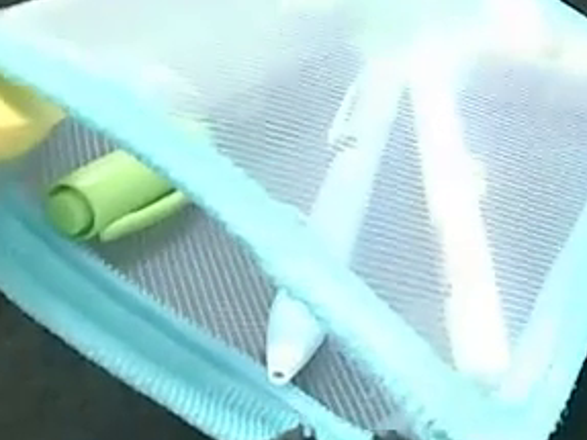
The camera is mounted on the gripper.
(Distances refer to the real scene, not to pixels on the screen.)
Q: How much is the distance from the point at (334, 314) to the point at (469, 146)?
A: 136 millimeters.
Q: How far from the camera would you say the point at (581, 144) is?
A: 276 millimeters.
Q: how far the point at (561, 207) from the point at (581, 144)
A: 25 millimeters.
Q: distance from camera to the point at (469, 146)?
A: 275 millimeters.
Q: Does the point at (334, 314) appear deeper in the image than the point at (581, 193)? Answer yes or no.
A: No.
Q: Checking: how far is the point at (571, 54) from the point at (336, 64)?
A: 76 millimeters.
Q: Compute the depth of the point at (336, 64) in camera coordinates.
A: 281 millimeters.
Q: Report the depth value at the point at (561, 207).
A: 264 millimeters.
